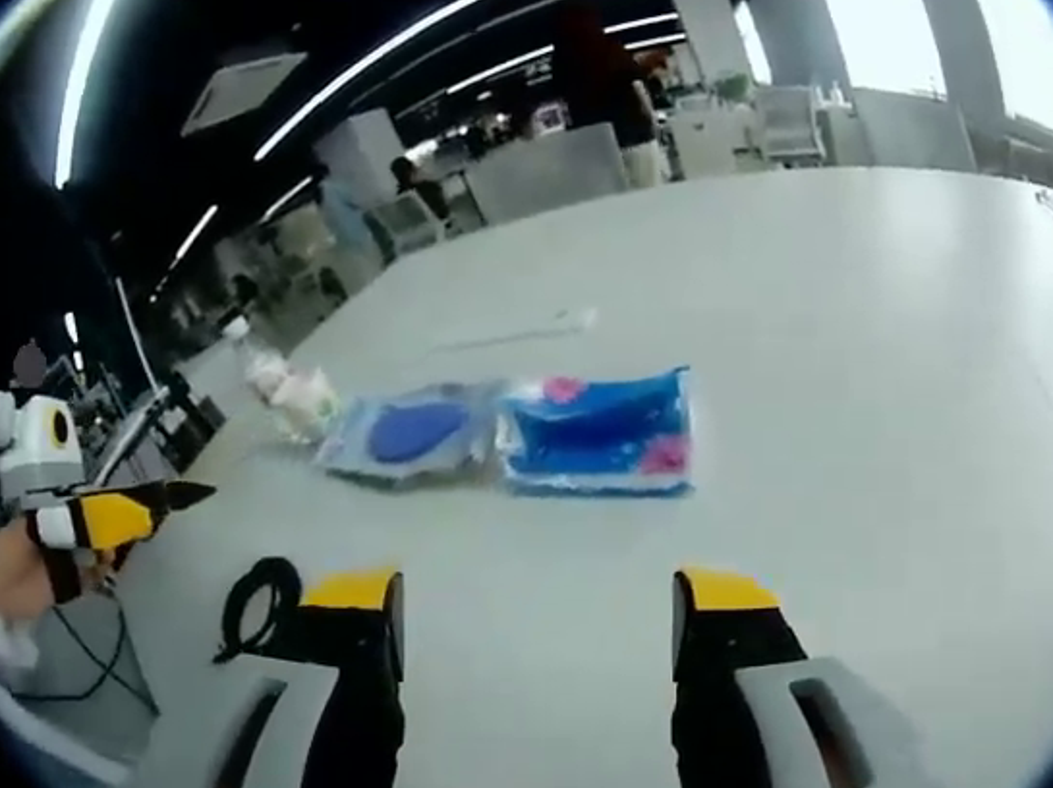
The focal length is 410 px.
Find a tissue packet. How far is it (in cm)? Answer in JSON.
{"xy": [576, 437], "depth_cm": 28.9}
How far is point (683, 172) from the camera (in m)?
2.521
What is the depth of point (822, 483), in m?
0.192
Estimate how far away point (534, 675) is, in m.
0.174
